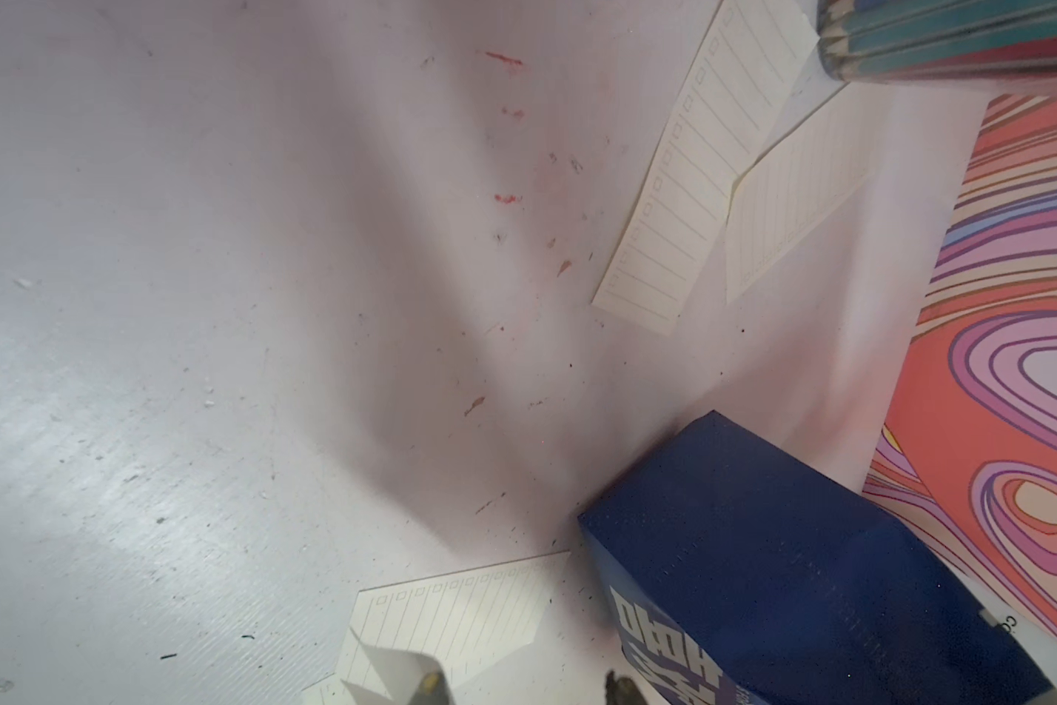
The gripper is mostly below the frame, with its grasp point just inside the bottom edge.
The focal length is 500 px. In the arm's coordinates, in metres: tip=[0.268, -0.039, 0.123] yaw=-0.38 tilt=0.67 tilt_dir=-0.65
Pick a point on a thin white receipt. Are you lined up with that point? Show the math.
Thin white receipt: at (759, 42)
Where the gripper would land if lowered vertically: (320, 416)
Offset right in the picture ~ 0.208 m
Offset up in the picture ~ 0.094 m
Picture right, in the arm's axes = (cos(yaw), sin(yaw)) = (cos(-0.38), sin(-0.38)) = (0.929, -0.371)
Picture up, in the arm's axes = (-sin(yaw), cos(yaw)) = (0.371, 0.929)
Move = offset right * picture right + offset up * picture up = 0.208 * (0.929, -0.371) + 0.094 * (0.371, 0.929) = (0.228, 0.010) m
New position = tip + move = (0.268, -0.039) + (0.228, 0.010) = (0.496, -0.029) m
Distance to move = sqrt(0.228**2 + 0.010**2) = 0.228 m
Lined up (within 0.02 m)? 0.228 >= 0.02, so no
